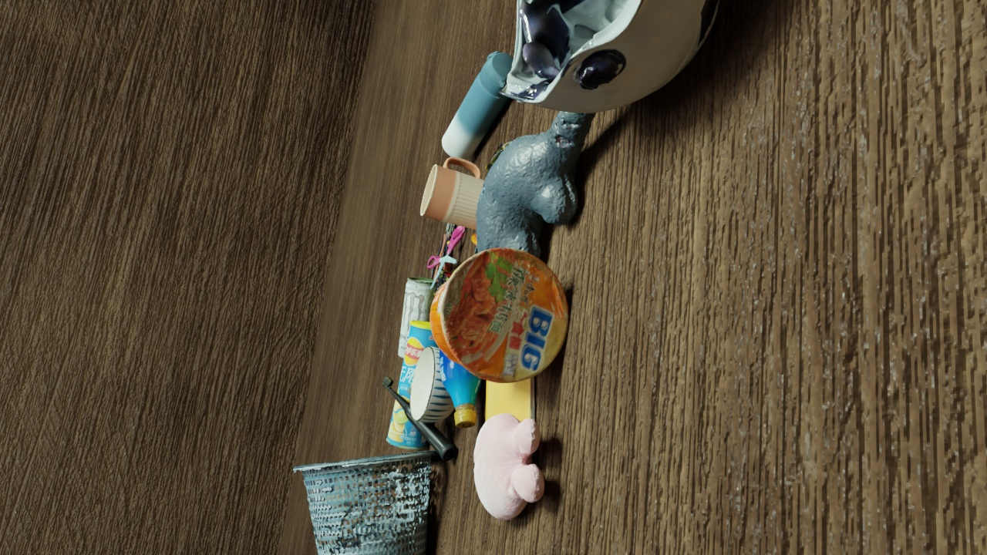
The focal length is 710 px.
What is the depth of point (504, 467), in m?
0.780
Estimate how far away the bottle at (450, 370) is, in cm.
103.0
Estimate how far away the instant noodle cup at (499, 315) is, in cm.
82.7
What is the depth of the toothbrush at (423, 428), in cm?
113.2
